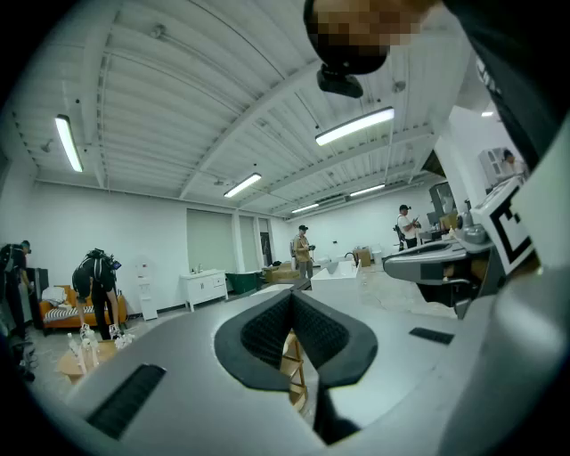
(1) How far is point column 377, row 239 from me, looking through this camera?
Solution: Approx. 455.8 cm.
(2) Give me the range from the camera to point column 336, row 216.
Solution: Approx. 542.1 cm.
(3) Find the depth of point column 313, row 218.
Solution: Approx. 594.3 cm.
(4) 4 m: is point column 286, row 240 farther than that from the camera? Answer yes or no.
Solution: Yes.
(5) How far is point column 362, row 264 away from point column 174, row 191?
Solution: Approx. 604.7 cm.
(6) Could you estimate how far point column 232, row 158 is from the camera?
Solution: Approx. 218.7 cm.
